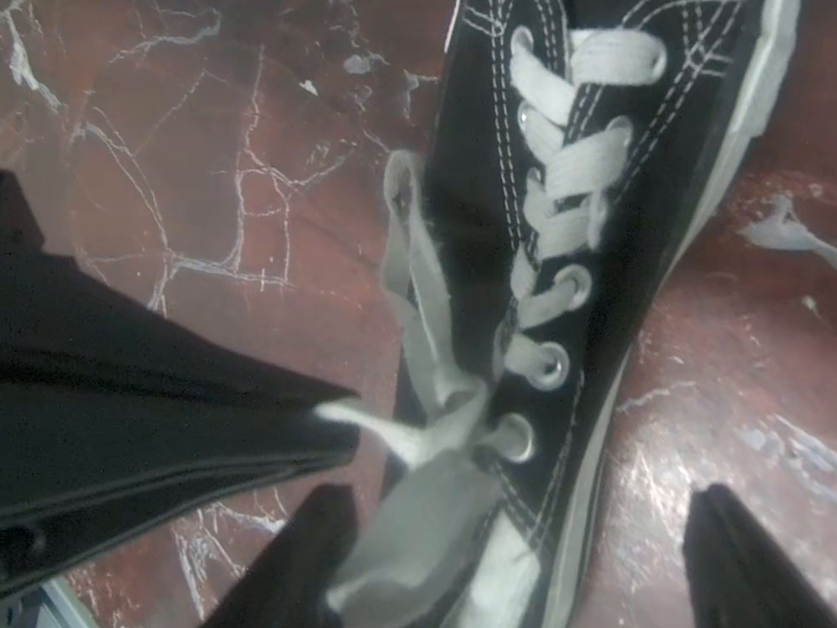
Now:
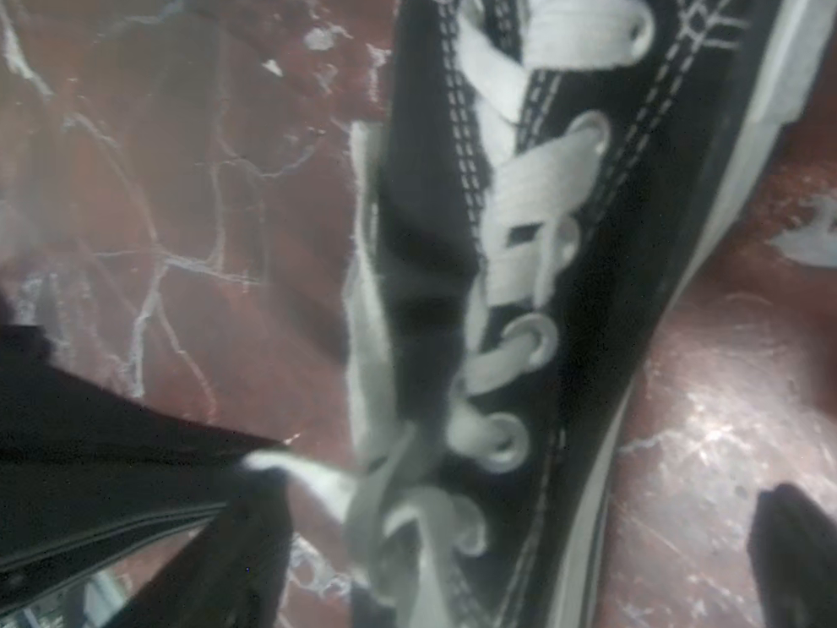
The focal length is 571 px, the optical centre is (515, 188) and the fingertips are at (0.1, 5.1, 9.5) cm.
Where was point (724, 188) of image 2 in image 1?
[711, 179]
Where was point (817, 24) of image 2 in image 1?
[777, 64]
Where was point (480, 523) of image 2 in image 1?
[529, 433]
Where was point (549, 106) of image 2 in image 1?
[593, 110]
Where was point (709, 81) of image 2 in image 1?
[704, 99]
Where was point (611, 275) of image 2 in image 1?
[629, 243]
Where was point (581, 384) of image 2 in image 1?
[600, 333]
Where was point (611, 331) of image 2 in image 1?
[627, 289]
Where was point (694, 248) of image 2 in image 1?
[689, 225]
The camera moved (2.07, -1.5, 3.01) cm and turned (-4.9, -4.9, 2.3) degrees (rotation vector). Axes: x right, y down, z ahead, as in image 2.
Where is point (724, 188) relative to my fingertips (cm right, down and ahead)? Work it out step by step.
In image 1: (711, 179)
Lens distortion: small
Corrected for the turn = (711, 179) rotated by (4.9, 4.9, -2.3) degrees = (767, 120)
Parallax in y = 120 − 188 = -68 px
Pixels from centre = 120 − 188 = -68 px
Depth = (focal length × move down − pixels from centre × move ahead) ÷ parallax = (571 × (-1.5) − (-68) × 3.01) ÷ (-68) = (-856.5 − (-204.68)) ÷ (-68) = -651.82 ÷ (-68) = 9.6 cm
Right of the camera = (x − centre x) × depth ÷ focal length = (724 − 515) × 9.6 ÷ 571 = 3.5 cm
Down from the camera = (y − centre y) × depth ÷ focal length = (188 − 188) × 9.6 ÷ 571 = 0.0 cm
Offset = (right, down, depth) − fingertips = (3.5, 0.0, 9.6) − (0.1, 5.1, 9.5) = (3.4, -5.1, 0.1) cm
Between the fingers? no
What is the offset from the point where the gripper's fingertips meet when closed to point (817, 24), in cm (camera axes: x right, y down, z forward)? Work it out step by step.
In image 1: (777, 64)
Lens distortion: small
Corrected for the turn = (777, 64) rotated by (4.9, 4.9, -2.3) degrees = (839, -7)
Parallax in y = -7 − 24 = -31 px
Pixels from centre = -7 − 188 = -195 px
Depth = (focal length × move down − pixels from centre × move ahead) ÷ parallax = (571 × (-1.5) − (-195) × 3.01) ÷ (-31) = (-856.5 − (-586.95)) ÷ (-31) = -269.55 ÷ (-31) = 8.7 cm
Right of the camera ≈ 4.6 cm
Down from the camera ≈ -2.3 cm
Offset = (right, down, depth) − fingertips = (4.6, -2.3, 8.7) − (0.1, 5.1, 9.5) = (4.5, -7.4, -0.8) cm
Between the fingers? no
